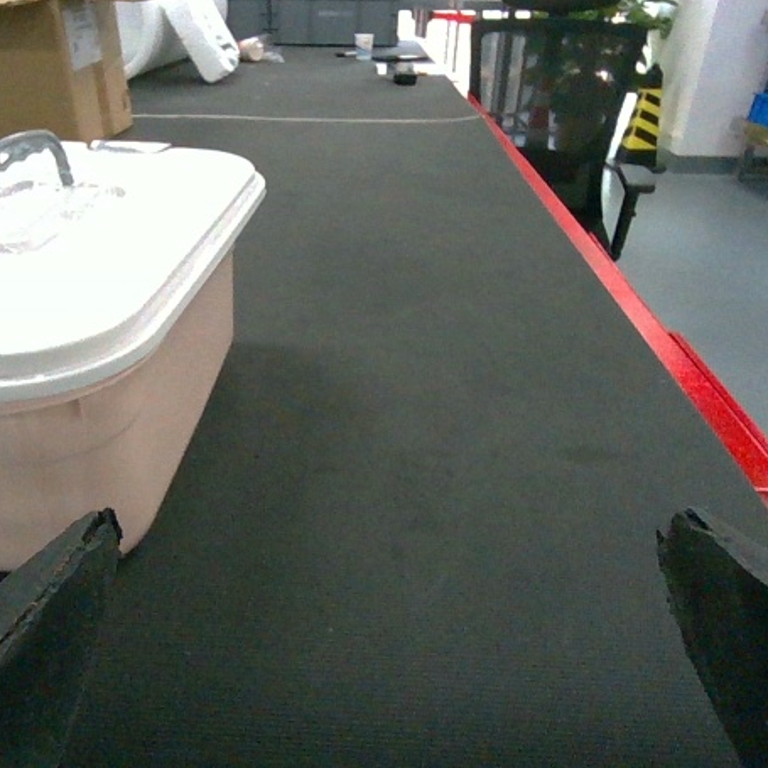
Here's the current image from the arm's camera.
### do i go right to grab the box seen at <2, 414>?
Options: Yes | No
No

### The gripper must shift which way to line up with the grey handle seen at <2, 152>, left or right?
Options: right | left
left

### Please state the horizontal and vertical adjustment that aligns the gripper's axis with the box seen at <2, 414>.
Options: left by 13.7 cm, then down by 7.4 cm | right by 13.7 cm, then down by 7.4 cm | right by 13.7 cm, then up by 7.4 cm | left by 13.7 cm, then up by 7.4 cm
left by 13.7 cm, then down by 7.4 cm

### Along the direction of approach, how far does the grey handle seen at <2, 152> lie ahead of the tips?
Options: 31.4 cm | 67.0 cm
31.4 cm

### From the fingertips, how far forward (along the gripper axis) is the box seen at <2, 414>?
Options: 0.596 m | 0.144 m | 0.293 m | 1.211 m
0.144 m

